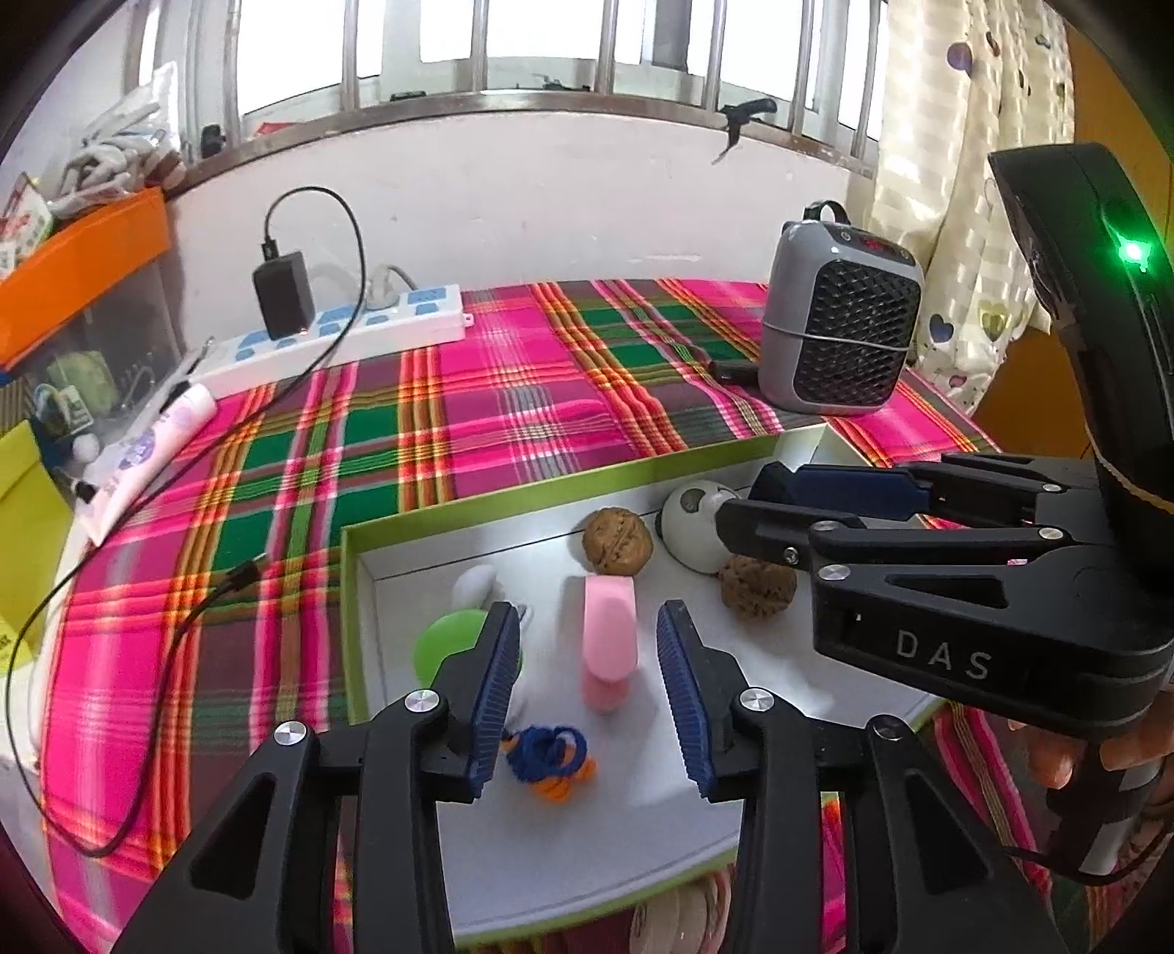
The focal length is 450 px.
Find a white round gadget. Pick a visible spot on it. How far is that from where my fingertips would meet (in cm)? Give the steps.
Where the fingertips would meet: at (585, 616), depth ~ 13.1 cm
White round gadget: at (687, 521), depth ~ 18.8 cm
Ahead = object depth - fingertip depth = 18.8 - 13.1 = 5.7 cm
Right of the fingertips ~ 4.3 cm
Down from the fingertips ~ -2.5 cm
Distance = sqrt(ahead**2 + right**2 + down**2) = sqrt(5.7**2 + 4.3**2 + (-2.5)**2) = 7.6 cm
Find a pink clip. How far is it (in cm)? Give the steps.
Position in the image: (609, 597)
Edges: (582, 644), (636, 644)
Span in the image = 636 - 582 = 54 px
Real span ~ 1.7 cm
Distance from the camera = focal length * real span / span in the image = 450 * 1.7 / 54 = 14.2 cm
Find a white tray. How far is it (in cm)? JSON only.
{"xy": [527, 862], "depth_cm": 10.6}
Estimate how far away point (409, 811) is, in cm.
5.0
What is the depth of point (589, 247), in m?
0.472
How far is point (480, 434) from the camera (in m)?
0.248
